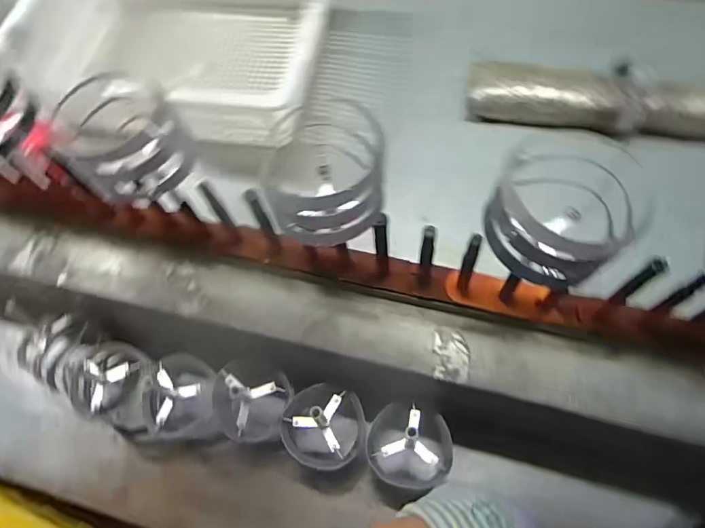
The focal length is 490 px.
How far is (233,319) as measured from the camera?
0.649 meters

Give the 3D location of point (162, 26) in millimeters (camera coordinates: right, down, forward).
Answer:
(-330, -413, 845)

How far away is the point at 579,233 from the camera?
0.455 meters

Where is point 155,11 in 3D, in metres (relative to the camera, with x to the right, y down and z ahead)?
(-0.343, -0.439, 0.845)

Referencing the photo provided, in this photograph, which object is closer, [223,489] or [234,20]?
[223,489]

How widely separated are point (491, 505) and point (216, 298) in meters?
0.433

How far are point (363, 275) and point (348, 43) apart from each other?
48.6cm

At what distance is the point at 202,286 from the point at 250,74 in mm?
394

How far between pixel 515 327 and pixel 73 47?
2.761 feet

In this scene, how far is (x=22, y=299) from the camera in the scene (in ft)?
2.313

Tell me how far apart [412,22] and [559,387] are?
67.5cm

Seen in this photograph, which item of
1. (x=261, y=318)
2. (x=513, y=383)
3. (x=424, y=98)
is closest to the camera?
(x=513, y=383)

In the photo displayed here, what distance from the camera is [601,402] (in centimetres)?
57.0

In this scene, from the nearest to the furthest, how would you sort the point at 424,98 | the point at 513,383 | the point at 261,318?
the point at 513,383, the point at 261,318, the point at 424,98

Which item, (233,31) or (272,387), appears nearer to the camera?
(272,387)

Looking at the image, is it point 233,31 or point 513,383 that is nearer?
point 513,383

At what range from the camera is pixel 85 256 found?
2.350ft

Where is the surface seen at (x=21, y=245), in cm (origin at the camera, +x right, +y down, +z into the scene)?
(-49.1, -2.8, 72.0)

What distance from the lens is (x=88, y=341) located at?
76.6 cm

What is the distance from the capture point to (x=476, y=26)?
84.6 centimetres

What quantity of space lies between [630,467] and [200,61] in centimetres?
99.4

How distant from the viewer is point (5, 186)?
2.297ft

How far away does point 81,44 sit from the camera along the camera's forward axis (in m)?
0.833
